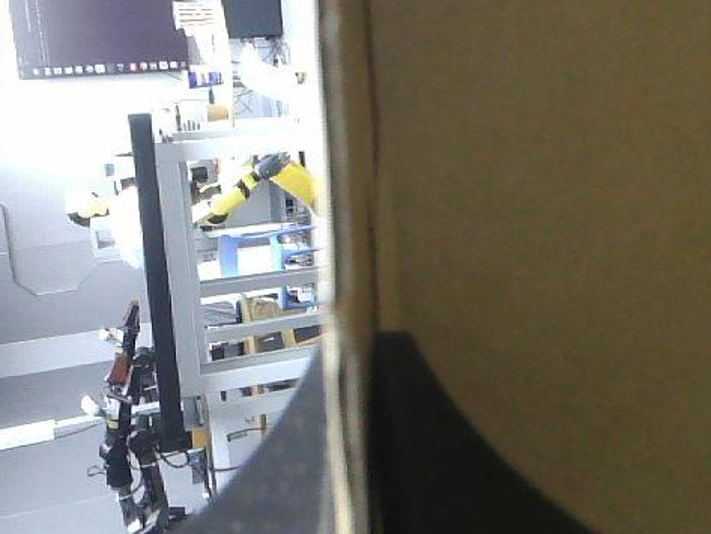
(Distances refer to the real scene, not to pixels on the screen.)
How far does pixel (11,109) sit from pixel (136,458)? Round it. Answer: 422 cm
which is deeper pixel (241,175) or pixel (283,370) Answer: pixel (241,175)
As seen in the photo, which lies farther from the camera: pixel (136,458) or pixel (11,109)? Answer: pixel (11,109)
How far off is pixel (116,390) from whoever took this picture? Round it. Answer: 206 cm
i need the depth for pixel (185,396)
Round it. Answer: 188 cm
What's the depth to pixel (131,17)? Round it. Answer: 535 cm
If I drew a straight line from pixel (116,390) to pixel (131,17), how long would it be? Round it. Answer: 406 cm
